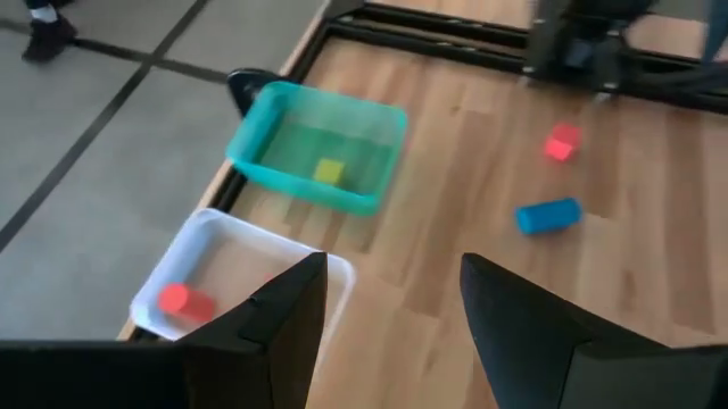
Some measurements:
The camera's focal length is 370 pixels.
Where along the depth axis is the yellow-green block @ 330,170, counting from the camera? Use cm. I'd say 43.5 cm.
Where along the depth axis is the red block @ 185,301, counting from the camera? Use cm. I'd say 34.6 cm.
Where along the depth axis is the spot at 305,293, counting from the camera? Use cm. I'd say 7.8 cm.
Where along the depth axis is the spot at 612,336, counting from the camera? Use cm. I'd say 6.2 cm.
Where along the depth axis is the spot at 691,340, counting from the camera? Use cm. I'd say 35.9 cm.
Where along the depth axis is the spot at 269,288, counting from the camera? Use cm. I'd say 8.0 cm.
